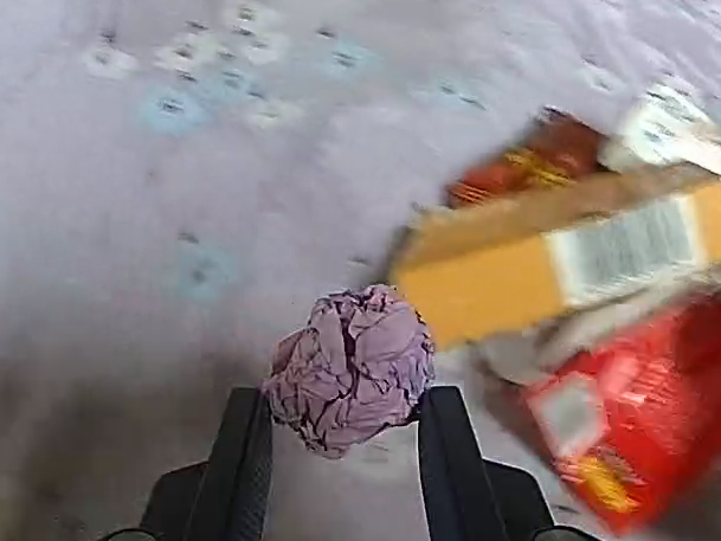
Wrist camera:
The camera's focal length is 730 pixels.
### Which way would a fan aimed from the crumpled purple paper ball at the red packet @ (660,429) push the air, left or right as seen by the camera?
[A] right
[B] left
[A]

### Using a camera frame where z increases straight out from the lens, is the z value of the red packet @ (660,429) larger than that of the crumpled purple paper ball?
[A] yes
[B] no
[A]

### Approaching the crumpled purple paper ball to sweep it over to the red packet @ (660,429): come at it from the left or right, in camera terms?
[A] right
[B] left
[B]

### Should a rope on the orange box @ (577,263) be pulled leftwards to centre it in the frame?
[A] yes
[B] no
[A]

